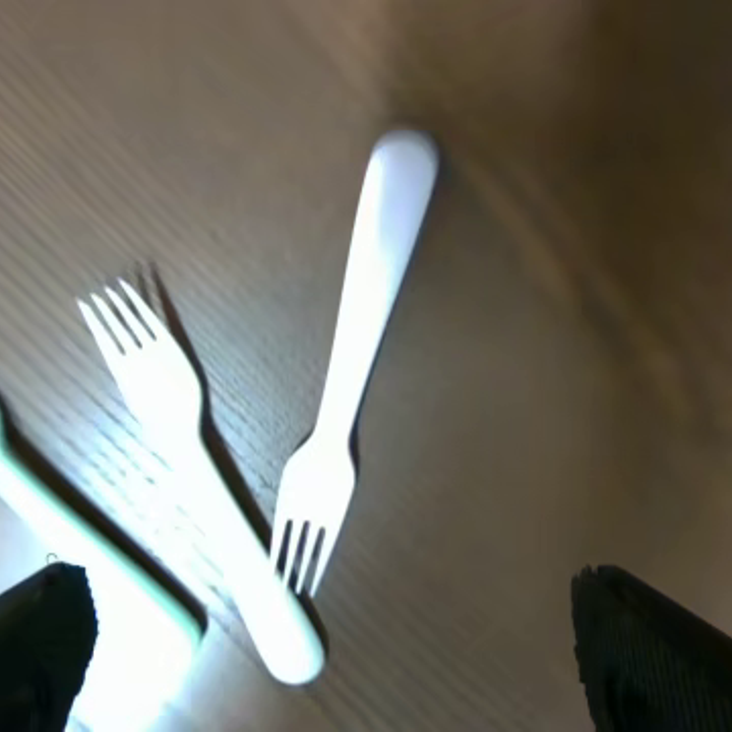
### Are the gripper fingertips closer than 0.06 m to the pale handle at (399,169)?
no

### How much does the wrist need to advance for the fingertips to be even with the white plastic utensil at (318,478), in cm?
around 12.1 cm

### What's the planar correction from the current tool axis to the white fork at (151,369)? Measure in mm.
60 mm left and 29 mm down

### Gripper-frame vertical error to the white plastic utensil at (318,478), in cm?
6.6 cm down

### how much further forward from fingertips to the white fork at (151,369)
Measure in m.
around 0.133 m

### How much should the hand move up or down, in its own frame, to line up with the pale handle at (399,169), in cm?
3.6 cm up

